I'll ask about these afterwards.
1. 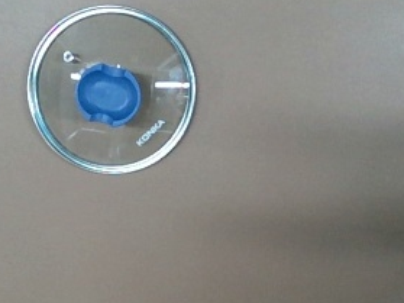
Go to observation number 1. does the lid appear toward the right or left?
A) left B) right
A)
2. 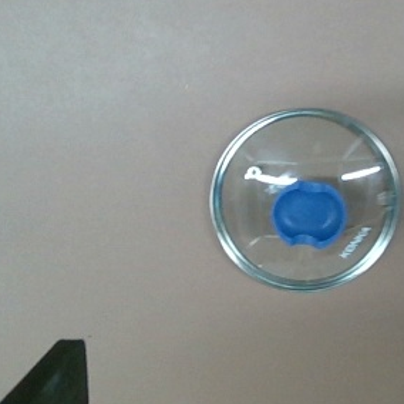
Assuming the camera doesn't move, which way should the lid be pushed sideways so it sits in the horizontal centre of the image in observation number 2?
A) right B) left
B)
